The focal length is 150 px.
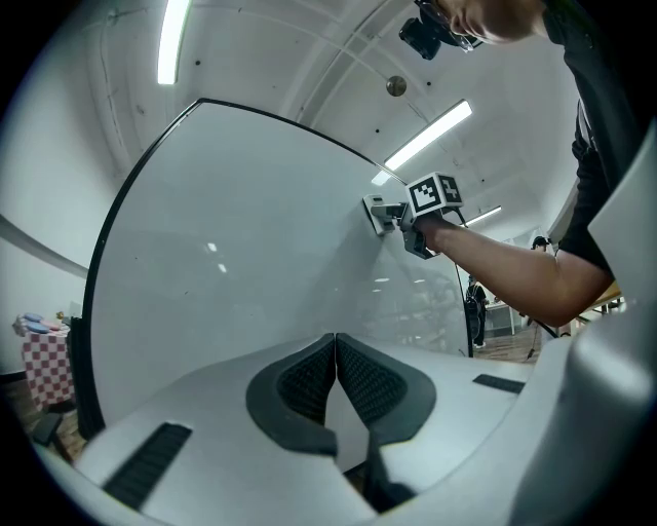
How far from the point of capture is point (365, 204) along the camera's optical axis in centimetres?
42.0

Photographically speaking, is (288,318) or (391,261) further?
(391,261)

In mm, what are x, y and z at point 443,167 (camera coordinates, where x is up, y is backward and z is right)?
(1903, -2495, 2352)

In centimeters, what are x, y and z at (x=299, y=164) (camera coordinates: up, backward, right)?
(23.0, -33.6, -7.5)

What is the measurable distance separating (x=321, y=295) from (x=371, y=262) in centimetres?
15.4

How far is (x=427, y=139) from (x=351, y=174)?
5.775 ft

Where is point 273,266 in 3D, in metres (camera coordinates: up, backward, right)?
(-0.011, -0.239, -0.091)

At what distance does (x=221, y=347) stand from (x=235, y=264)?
0.392ft

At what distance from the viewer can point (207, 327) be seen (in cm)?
16.5

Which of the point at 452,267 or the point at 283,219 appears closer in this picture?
the point at 283,219

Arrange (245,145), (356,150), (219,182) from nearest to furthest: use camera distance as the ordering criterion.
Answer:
(219,182), (245,145), (356,150)

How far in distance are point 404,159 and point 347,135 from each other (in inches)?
39.01

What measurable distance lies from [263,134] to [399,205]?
376 mm

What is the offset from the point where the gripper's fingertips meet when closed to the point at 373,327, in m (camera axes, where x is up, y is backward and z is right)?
(-0.089, -0.195, 0.083)

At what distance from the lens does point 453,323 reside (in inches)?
21.27

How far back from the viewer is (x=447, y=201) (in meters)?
0.213

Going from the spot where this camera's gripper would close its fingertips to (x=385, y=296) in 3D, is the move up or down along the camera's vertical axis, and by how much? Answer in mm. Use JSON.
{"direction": "down", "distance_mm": 33}

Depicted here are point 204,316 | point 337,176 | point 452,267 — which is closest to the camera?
point 204,316

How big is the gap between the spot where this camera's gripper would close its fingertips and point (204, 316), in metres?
0.186

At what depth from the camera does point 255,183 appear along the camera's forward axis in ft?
0.864

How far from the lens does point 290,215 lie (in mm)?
283

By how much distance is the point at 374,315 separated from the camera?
1.034ft

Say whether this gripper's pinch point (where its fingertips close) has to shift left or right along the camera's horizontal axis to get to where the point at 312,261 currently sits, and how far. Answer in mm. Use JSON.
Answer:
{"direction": "left", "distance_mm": 40}

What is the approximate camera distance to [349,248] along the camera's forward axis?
0.336 m

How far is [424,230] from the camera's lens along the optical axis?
0.905 feet

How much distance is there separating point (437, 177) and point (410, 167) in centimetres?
325.0

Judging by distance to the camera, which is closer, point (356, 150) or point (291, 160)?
point (291, 160)
